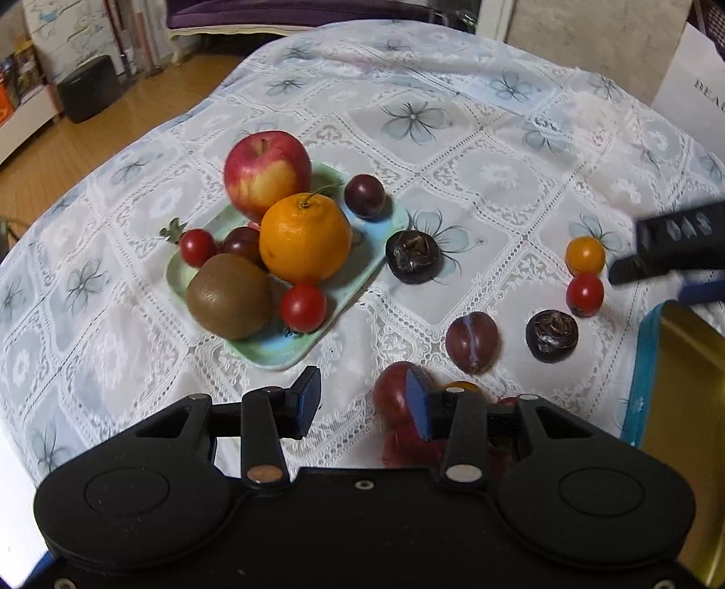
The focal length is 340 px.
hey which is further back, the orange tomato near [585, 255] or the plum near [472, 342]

The orange tomato is the farther one.

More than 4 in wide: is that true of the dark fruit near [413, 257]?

no

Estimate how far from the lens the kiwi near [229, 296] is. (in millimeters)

Estimated at 210 mm.

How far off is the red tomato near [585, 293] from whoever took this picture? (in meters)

It's 0.233 m away.

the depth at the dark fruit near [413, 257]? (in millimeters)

255 mm.

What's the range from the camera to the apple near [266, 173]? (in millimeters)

Around 238 mm.

